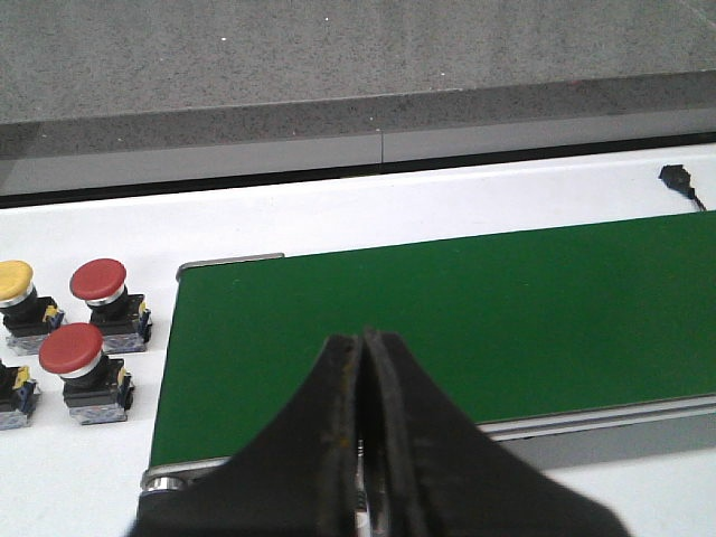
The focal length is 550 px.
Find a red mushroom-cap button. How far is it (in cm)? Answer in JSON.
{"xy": [97, 279], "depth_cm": 39.3}
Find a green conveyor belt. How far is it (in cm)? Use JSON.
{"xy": [580, 318], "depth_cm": 35.9}
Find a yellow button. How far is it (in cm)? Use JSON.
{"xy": [16, 273], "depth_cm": 39.9}
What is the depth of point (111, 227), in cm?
54.5
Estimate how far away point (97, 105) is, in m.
0.525
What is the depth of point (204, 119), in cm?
52.5
